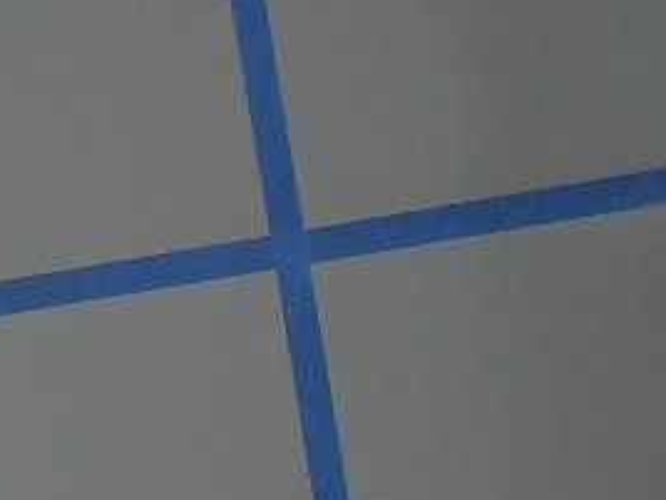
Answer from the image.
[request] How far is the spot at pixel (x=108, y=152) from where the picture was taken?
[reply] Approximately 33.2 cm.
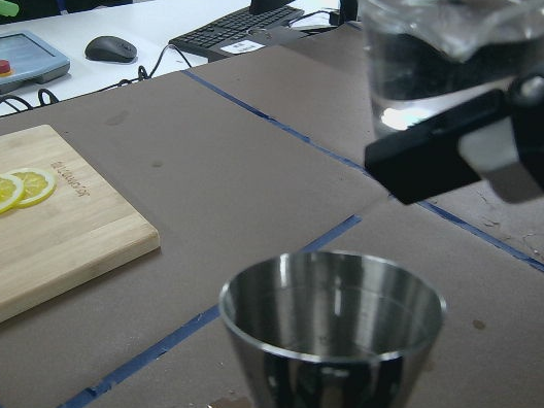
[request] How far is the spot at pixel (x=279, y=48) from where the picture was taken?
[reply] Approximately 83.3 cm.
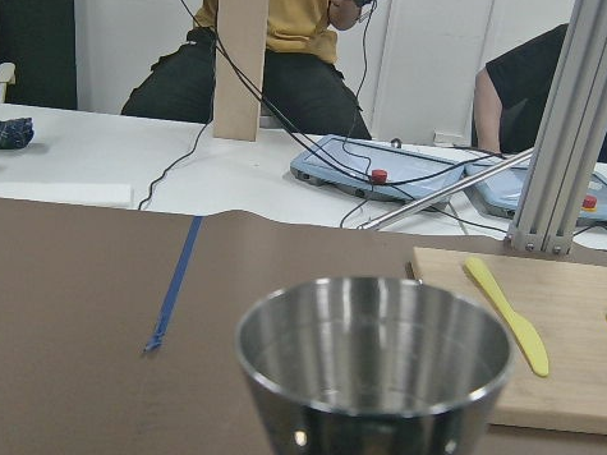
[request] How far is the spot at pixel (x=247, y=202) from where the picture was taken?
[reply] Approximately 99.1 cm.
